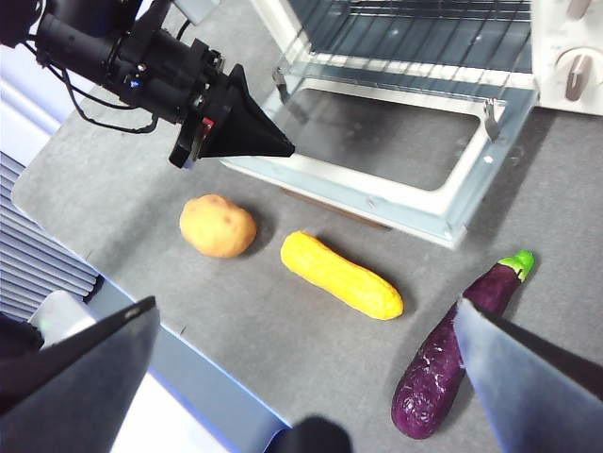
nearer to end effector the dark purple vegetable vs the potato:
dark purple vegetable
